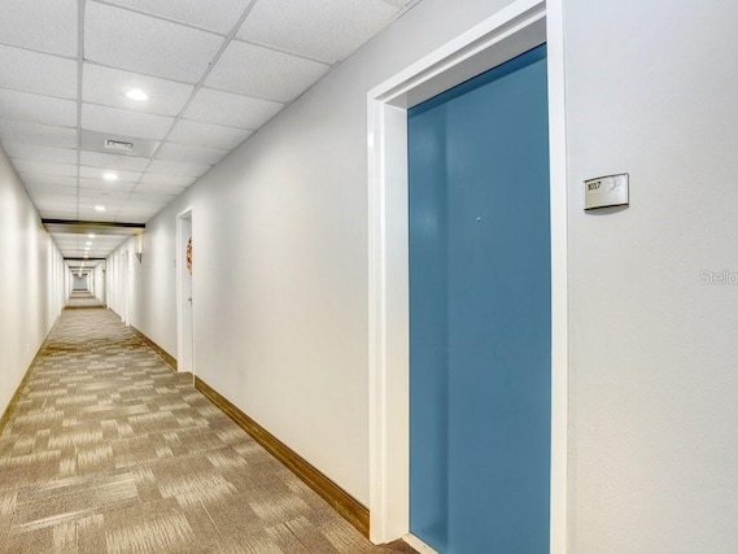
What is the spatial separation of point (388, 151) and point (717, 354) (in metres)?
1.53

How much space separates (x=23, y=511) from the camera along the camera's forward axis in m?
2.41

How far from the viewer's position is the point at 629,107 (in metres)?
1.19

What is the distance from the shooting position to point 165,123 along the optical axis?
11.1 ft

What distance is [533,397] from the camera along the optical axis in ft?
5.38

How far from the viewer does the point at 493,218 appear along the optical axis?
5.90ft

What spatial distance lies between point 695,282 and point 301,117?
2.44 m

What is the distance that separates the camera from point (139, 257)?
31.1ft

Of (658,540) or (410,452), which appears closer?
(658,540)

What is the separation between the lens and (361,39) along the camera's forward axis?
223 cm

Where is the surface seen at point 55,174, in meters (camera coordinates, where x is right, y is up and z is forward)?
(-3.47, 1.13, 4.92)

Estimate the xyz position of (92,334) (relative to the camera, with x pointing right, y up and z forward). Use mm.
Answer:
(-6085, -1257, 9815)

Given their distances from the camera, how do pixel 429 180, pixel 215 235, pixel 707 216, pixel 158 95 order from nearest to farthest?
1. pixel 707 216
2. pixel 429 180
3. pixel 158 95
4. pixel 215 235

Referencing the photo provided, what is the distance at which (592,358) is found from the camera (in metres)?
1.28

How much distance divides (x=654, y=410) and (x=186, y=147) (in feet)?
13.0

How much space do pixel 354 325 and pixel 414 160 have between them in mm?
884

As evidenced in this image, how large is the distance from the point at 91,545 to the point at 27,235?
5.22 m

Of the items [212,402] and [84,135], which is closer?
[84,135]

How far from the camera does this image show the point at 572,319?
1.32 meters

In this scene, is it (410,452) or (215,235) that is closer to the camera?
(410,452)

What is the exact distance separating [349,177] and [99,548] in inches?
85.4

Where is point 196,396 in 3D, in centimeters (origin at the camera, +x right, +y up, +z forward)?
(-187, -129, 484)

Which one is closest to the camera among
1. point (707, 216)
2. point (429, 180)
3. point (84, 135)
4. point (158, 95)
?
point (707, 216)
